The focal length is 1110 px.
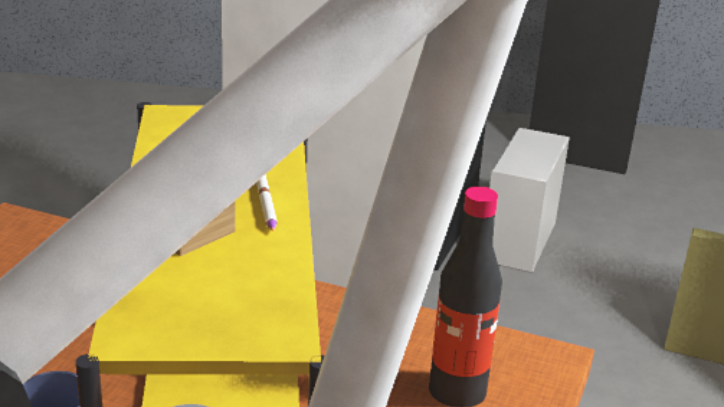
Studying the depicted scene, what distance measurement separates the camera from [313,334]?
2.519ft

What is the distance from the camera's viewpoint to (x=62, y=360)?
115.9 centimetres

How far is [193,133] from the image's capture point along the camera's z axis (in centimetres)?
48.0

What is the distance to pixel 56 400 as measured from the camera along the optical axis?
39.38 inches

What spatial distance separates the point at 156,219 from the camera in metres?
0.470

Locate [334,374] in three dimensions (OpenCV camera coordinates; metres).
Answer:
(-0.015, 0.093, 0.598)

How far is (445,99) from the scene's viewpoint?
0.542 metres

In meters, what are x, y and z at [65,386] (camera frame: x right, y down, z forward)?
(-0.271, 0.167, 0.993)

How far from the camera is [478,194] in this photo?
41.10 inches

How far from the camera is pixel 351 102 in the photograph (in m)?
2.390

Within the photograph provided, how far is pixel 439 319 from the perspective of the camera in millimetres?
1100
